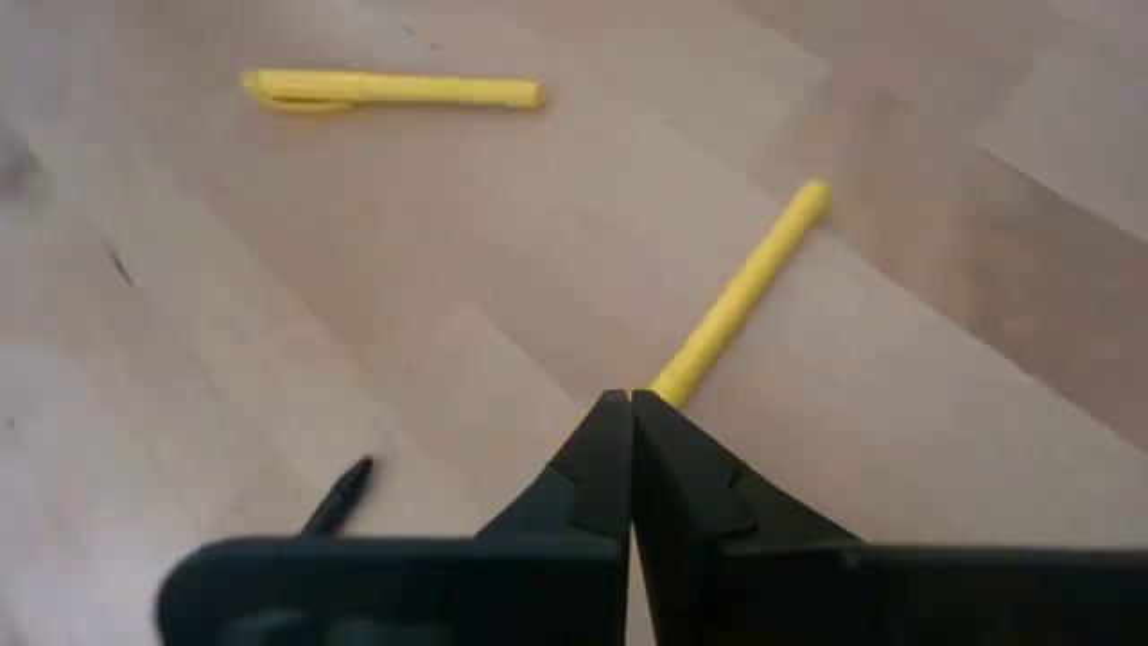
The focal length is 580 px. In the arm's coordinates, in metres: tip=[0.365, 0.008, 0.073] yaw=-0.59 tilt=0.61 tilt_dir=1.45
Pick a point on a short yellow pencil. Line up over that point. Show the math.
Short yellow pencil: pixel (739, 296)
Going straight down, the gripper lands at: (682, 420)
Gap right in the picture ≈ 0.020 m
Gap up in the picture ≈ 0.039 m
Picture right, in the arm's axes = (cos(yaw), sin(yaw)) = (cos(-0.59), sin(-0.59)) = (0.831, -0.556)
Picture up, in the arm's axes = (-sin(yaw), cos(yaw)) = (0.556, 0.831)
Move = gap right * picture right + gap up * picture up = 0.020 * (0.831, -0.556) + 0.039 * (0.556, 0.831) = (0.038, 0.021) m
New position = tip + move = (0.365, 0.008) + (0.038, 0.021) = (0.403, 0.029) m
Distance to move = sqrt(0.038^2 + 0.021^2) = 0.043 m
Lined up already (within 0.02 m)? 0.043 >= 0.02, so no
